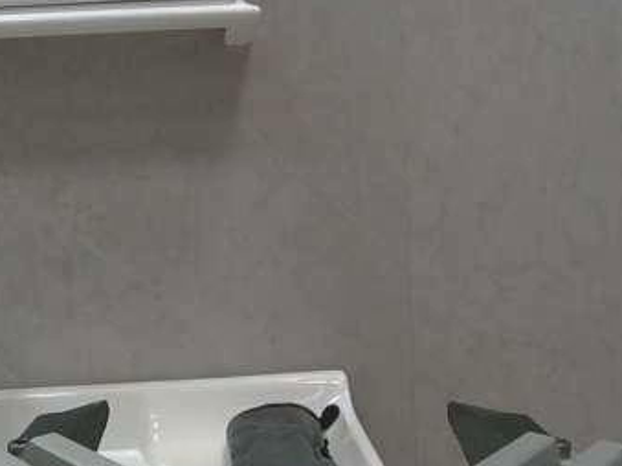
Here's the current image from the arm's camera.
Looking through the camera, point x=556, y=44 is about 0.828 m away.
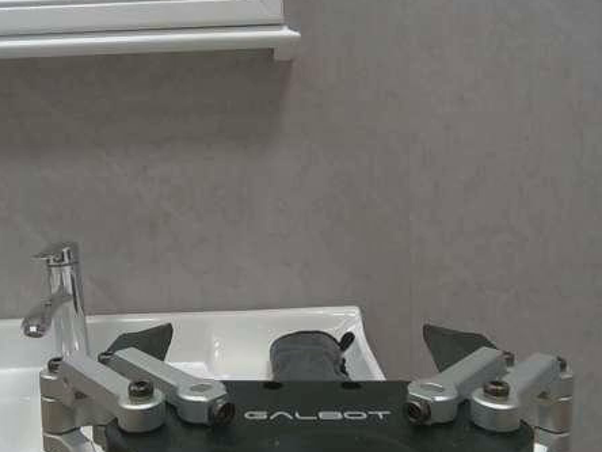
Looking through the camera, point x=338, y=136 is about 0.776 m away.
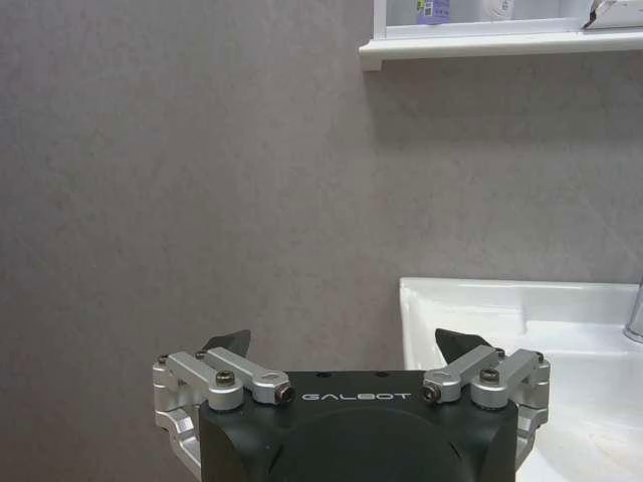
Looking through the camera, point x=104, y=353 is about 0.886 m away.
